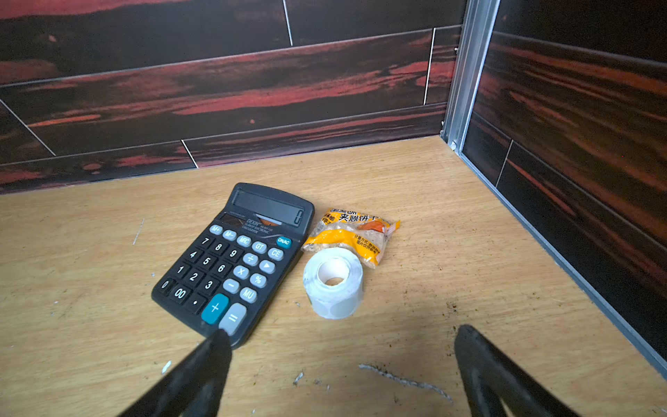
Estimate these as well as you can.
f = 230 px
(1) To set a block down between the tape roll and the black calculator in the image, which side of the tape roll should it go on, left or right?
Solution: left
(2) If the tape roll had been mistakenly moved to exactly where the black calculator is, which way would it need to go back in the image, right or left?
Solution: right
